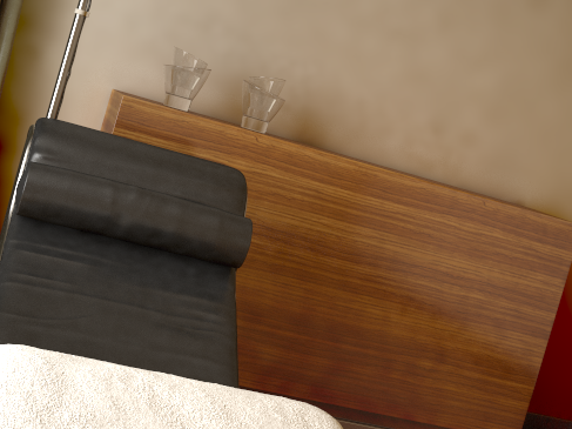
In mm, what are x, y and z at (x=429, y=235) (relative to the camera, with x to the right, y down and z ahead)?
(489, 71, 3521)

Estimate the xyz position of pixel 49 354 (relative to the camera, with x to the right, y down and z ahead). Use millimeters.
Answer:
(-369, 218, 1669)

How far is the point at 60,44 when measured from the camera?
356cm

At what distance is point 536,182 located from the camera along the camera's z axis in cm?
407

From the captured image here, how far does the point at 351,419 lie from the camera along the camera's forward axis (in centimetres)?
359

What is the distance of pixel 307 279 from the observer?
11.3 ft

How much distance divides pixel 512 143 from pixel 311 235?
3.48 feet

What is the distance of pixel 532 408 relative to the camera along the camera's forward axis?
4.23 m

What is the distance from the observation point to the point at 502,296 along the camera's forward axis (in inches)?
143

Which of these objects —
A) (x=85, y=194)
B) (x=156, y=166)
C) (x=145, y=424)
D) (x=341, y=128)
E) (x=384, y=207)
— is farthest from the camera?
(x=341, y=128)

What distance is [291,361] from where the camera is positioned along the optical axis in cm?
347

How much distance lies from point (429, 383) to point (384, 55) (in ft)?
3.96

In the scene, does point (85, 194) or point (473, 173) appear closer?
point (85, 194)

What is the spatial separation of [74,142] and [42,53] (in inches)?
40.6

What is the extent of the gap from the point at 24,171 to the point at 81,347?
0.54m

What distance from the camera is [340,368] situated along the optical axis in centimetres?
352

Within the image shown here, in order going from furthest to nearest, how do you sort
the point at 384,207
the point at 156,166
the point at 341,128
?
the point at 341,128
the point at 384,207
the point at 156,166

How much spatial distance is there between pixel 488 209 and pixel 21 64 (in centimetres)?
167

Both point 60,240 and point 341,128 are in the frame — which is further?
point 341,128

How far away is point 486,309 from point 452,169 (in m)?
0.62

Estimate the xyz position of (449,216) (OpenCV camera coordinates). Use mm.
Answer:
(559, 8, 3528)

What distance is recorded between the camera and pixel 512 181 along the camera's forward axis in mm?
4048

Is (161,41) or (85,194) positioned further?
(161,41)
